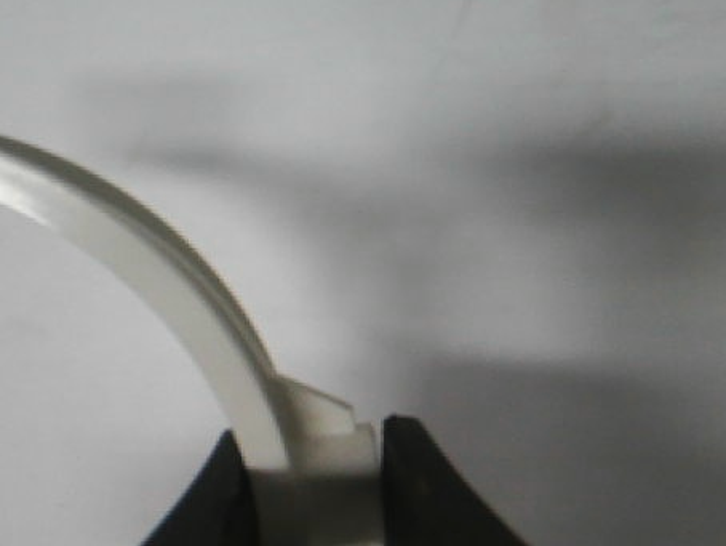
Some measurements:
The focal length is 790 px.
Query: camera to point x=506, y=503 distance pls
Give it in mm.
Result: 167 mm
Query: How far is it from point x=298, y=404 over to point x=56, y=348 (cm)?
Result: 9.6 cm
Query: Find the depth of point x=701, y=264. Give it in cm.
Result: 16.0 cm
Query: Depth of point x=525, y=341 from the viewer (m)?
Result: 0.165 m
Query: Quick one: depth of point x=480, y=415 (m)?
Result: 0.167 m
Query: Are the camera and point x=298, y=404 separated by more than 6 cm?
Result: yes
